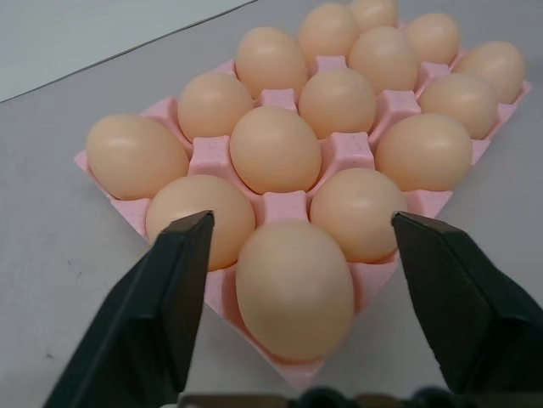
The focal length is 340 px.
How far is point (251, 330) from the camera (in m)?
0.105
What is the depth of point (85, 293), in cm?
13.9
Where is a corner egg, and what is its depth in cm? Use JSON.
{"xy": [294, 289], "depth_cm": 9.6}
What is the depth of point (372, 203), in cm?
12.2
